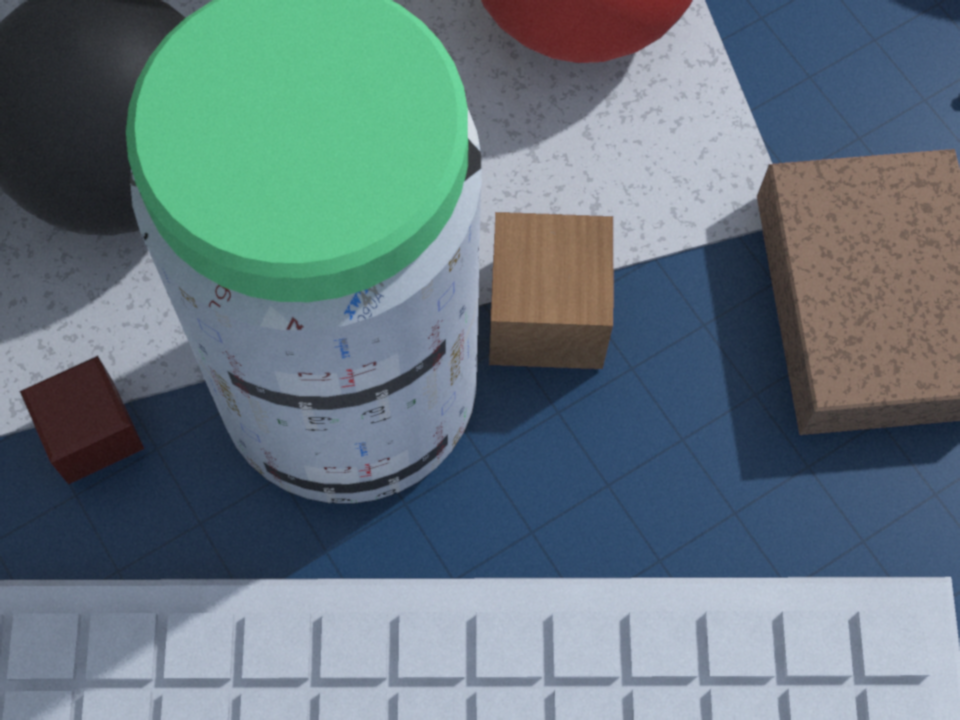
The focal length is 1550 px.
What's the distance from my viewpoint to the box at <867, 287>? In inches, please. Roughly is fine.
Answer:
16 inches.
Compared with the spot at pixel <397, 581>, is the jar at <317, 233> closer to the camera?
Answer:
Yes.
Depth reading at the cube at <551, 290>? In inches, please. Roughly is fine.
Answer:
16 inches.
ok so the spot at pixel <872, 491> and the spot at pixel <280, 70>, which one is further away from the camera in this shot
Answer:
The spot at pixel <872, 491>.
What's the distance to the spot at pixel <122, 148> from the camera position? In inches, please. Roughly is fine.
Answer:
15 inches.
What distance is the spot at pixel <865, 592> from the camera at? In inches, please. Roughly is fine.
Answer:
15 inches.
